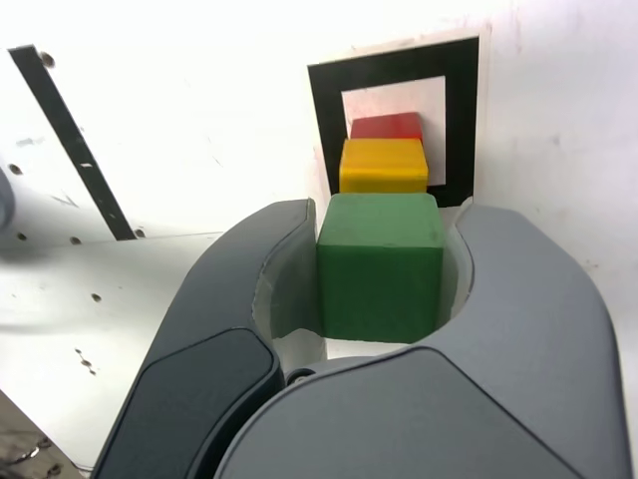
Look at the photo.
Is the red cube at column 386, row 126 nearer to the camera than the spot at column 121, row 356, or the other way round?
red cube at column 386, row 126
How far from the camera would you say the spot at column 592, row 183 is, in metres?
0.251
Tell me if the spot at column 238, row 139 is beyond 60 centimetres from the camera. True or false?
False
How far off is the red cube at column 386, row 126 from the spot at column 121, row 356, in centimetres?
37.5
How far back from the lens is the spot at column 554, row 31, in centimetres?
20.7
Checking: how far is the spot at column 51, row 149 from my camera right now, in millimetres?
286
